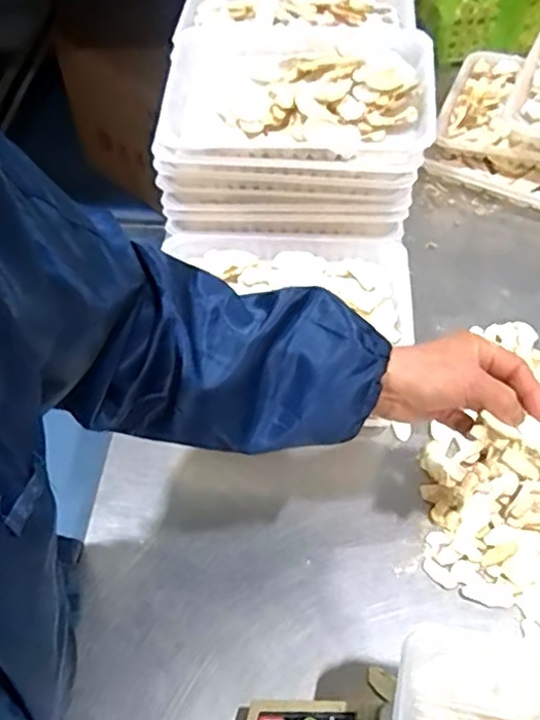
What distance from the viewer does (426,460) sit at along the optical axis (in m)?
0.62

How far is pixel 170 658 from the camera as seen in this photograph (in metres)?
0.51

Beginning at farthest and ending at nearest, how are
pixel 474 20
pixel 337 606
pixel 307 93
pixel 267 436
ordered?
pixel 474 20 > pixel 307 93 > pixel 337 606 > pixel 267 436

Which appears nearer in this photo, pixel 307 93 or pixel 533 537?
pixel 533 537

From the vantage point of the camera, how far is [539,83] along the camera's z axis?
0.91 m

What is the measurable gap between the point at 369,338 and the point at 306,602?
9.57 inches

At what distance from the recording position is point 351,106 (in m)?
0.62

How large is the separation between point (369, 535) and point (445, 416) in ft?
0.47

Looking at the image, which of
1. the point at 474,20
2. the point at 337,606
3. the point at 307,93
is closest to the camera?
the point at 337,606

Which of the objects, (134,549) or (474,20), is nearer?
(134,549)

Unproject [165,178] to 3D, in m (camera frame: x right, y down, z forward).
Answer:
(-0.097, -0.158, 0.639)

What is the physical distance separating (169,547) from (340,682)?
195 millimetres

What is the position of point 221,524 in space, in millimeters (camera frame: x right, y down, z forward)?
(-46, 157, 593)

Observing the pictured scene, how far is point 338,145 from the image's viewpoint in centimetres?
60.8

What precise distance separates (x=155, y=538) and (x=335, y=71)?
450mm

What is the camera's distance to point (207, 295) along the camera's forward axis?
0.44m

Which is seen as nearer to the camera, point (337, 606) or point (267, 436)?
point (267, 436)

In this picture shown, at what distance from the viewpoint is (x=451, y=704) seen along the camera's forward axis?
1.241 ft

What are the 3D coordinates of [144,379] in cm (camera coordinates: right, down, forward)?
(-8.1, 1.6, 42.5)

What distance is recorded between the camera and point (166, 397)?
44.3cm

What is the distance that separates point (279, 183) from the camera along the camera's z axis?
63.4 cm

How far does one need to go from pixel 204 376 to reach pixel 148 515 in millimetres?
231
